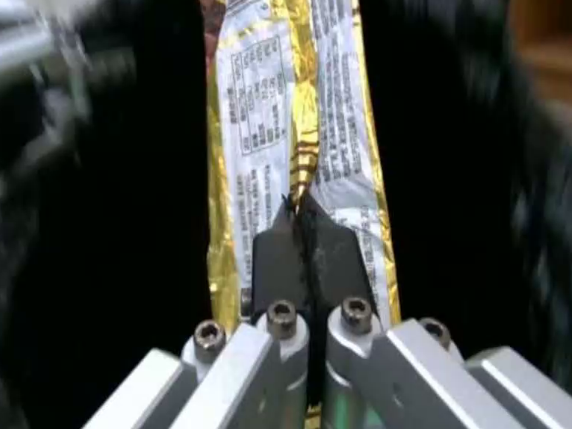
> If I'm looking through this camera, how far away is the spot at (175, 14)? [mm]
Around 209 mm.
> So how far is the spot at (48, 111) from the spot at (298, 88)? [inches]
Around 4.6 in.
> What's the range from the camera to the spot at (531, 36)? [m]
Around 0.954 m.
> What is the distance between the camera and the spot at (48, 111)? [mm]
Around 161 mm.
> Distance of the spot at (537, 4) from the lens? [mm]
Around 933 mm.
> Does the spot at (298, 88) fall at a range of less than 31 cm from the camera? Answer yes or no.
Yes.
